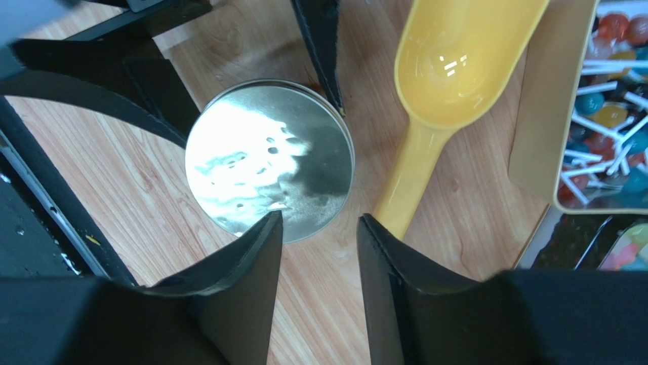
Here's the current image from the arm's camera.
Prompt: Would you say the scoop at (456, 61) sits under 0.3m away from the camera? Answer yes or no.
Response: yes

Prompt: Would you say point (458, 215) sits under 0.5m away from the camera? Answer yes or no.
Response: yes

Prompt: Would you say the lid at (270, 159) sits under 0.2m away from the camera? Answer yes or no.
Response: yes

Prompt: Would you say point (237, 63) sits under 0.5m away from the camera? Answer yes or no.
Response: yes

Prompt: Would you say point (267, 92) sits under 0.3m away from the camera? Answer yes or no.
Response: yes

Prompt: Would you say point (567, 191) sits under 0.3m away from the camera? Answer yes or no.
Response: yes

